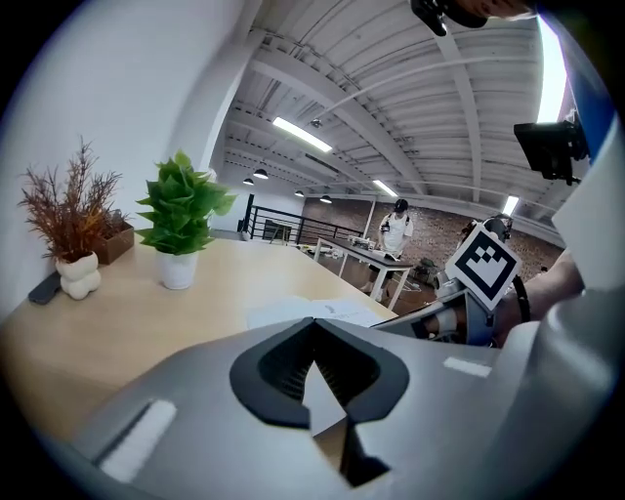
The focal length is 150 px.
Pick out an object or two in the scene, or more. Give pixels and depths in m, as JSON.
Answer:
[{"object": "book", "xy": [313, 311], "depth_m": 0.344}]

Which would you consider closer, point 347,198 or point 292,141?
point 292,141

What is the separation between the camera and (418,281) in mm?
3808

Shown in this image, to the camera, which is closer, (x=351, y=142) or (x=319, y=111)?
(x=319, y=111)

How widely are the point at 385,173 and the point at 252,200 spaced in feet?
13.31

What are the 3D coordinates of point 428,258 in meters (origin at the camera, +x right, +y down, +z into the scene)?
(3.550, 0.373, 3.755)

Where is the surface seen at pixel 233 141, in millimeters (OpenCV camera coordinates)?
(-2430, -3313, 3728)

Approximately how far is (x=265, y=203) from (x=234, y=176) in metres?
1.56

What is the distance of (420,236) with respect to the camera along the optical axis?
399.8cm

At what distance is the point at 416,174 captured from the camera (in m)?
3.14

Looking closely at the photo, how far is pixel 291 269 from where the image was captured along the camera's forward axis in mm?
618

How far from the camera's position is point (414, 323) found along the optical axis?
0.13m

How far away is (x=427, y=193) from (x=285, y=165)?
15.761 ft

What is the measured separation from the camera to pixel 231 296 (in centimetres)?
32.9

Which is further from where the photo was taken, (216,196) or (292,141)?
(292,141)

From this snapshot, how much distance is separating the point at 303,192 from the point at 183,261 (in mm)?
5657

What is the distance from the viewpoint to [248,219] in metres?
4.08

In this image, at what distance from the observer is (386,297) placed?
2.39 meters
